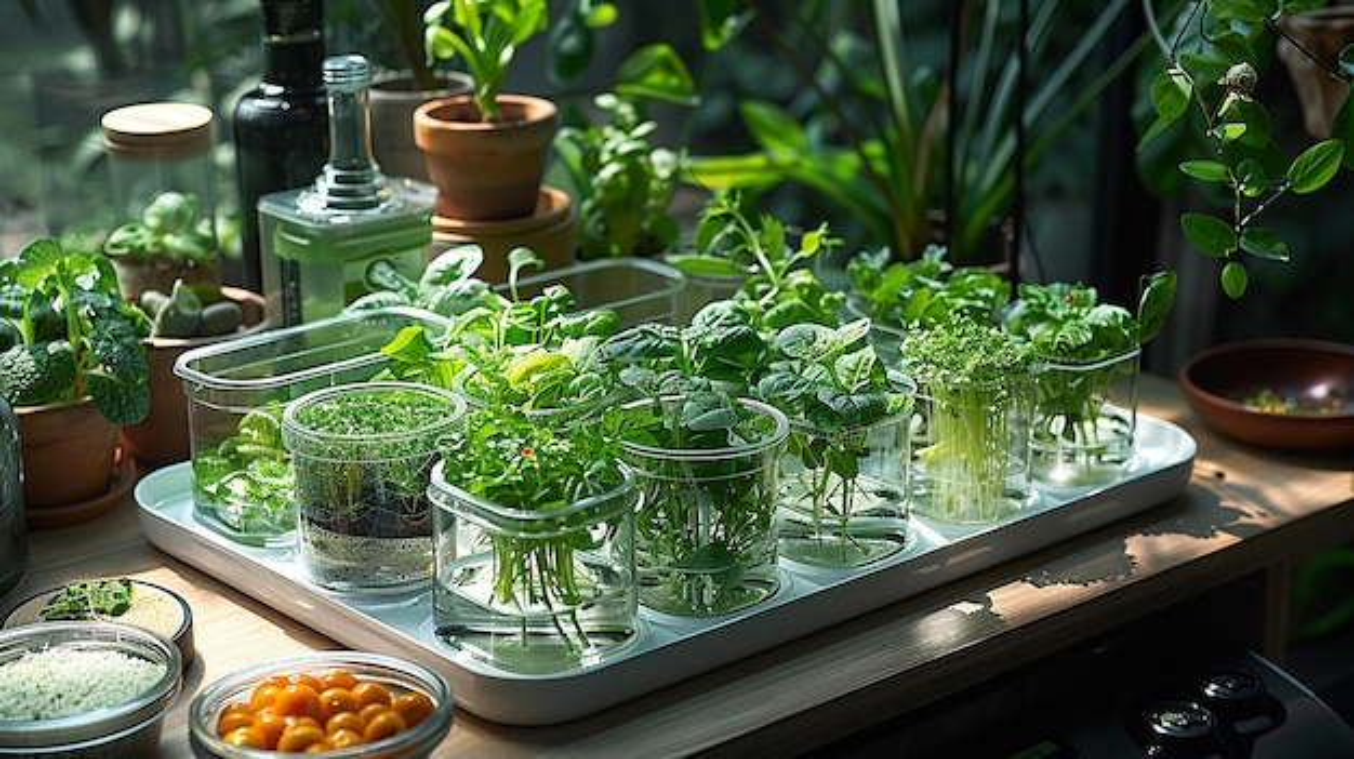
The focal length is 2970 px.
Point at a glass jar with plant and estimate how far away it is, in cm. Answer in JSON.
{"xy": [533, 543], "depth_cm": 148.3}
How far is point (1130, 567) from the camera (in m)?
1.68
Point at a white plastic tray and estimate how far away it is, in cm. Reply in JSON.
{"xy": [656, 632], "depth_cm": 154.6}
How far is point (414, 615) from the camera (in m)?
1.57
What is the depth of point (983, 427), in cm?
166.7
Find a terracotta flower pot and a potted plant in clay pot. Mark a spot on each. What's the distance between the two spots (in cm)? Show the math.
Terracotta flower pot: at (169, 388), depth ≈ 177.9 cm
Potted plant in clay pot: at (167, 347), depth ≈ 176.5 cm
Offset across the image ≈ 2.5 cm
Depth offset = 177.9 - 176.5 = 1.4 cm
Distance = sqrt(offset across the image^2 + depth offset^2) = sqrt(2.5^2 + 1.4^2) = 2.9 cm
